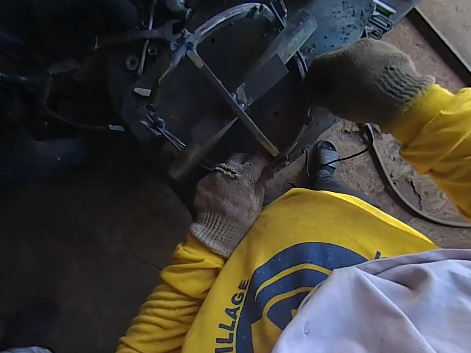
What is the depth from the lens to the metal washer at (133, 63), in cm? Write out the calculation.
Edges: (132, 54), (132, 70)
True size across the view ≈ 3.0 cm
Size in pixels = 70 − 54 = 16 px
Focal length ≈ 230 px
Depth = focal length × true size ÷ size in pixels = 230 × 3.0 ÷ 16 = 43.1 cm
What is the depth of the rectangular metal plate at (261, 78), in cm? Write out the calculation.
Edges: (237, 100), (283, 63)
True size across the view ≈ 7.2 cm
Size in pixels = √((283 − 237)² + (100 − 63)²) = 59 px
Depth = focal length × true size ÷ size in pixels = 230 × 7.2 ÷ 59 = 28.1 cm
